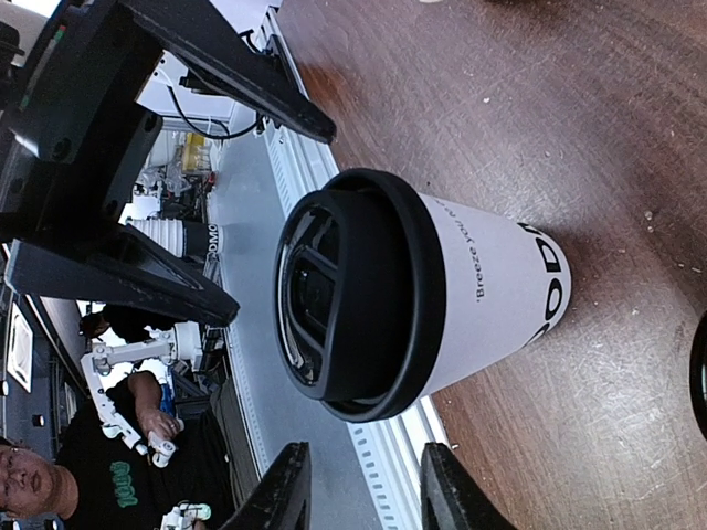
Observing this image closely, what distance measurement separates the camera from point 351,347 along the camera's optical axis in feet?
0.317

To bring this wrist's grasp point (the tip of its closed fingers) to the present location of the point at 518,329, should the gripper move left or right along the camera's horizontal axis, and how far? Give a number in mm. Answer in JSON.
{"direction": "right", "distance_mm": 59}

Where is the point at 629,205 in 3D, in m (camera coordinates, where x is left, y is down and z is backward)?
(-0.124, -0.026, -0.140)

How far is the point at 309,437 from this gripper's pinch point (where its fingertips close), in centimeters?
37.4

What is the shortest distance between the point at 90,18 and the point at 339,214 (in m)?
0.096

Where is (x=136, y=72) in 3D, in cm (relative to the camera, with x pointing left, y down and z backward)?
(8.2, -7.0, -10.9)

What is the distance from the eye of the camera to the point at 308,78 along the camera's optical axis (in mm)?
426

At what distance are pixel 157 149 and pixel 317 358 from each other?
970 millimetres

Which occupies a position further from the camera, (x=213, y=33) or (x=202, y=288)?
(x=202, y=288)

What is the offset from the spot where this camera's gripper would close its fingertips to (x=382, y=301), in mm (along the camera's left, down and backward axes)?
(-5, -44, -5)

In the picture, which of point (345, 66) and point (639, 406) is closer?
point (639, 406)

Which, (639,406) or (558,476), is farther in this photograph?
(558,476)

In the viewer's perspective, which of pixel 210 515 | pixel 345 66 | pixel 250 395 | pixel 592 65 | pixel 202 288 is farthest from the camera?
pixel 210 515

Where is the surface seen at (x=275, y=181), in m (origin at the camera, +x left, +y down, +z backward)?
(0.115, -0.111, -0.501)

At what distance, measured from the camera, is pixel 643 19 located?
0.386 feet

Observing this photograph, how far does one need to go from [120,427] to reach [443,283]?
3.408 ft

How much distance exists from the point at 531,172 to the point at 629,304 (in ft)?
0.285

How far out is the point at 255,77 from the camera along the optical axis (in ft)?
0.310

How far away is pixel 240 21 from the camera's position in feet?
1.987

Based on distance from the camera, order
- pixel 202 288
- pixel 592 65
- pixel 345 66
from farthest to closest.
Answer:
1. pixel 345 66
2. pixel 592 65
3. pixel 202 288

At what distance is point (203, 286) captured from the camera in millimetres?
126

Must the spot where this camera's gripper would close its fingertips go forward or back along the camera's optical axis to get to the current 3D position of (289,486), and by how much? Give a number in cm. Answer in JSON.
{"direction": "back", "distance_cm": 2.0}

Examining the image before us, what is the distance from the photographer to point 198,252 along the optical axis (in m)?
0.757

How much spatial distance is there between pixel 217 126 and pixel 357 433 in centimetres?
70.7

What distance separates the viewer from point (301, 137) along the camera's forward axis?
1.427 ft

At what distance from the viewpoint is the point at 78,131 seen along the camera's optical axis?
90mm

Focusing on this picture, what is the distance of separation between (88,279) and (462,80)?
0.236 m
